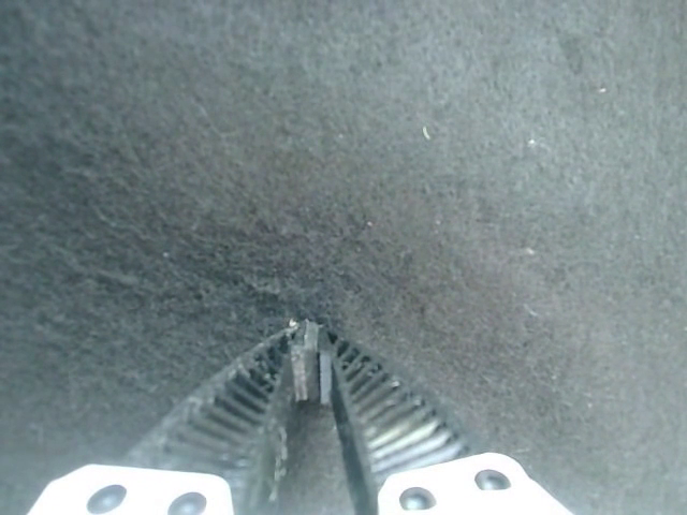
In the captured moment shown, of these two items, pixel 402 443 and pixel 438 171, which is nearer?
pixel 402 443

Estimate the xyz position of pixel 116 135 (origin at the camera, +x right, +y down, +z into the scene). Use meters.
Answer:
(-0.056, -0.028, 0.123)

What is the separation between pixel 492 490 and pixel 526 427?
84 millimetres

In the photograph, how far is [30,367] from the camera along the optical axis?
0.119 m

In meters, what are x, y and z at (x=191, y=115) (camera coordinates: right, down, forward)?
(-0.038, -0.034, 0.126)

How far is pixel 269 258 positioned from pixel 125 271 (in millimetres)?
37

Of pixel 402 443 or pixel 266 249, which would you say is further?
pixel 266 249

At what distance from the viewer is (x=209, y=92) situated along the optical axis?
12.5 centimetres

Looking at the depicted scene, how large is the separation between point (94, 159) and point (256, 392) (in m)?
0.073

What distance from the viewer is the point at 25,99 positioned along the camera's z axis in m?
0.116

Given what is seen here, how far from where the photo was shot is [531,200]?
144 millimetres

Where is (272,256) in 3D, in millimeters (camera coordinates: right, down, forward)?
(-18, 2, 134)

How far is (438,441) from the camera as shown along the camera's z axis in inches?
3.41

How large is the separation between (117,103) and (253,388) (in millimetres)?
78

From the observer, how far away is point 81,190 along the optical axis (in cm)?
12.3

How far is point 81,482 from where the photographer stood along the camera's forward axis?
0.237 feet

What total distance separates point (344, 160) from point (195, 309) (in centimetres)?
5.7

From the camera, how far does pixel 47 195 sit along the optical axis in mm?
121

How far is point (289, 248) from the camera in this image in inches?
5.33

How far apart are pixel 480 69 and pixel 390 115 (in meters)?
0.028

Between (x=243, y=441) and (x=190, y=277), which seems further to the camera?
(x=190, y=277)
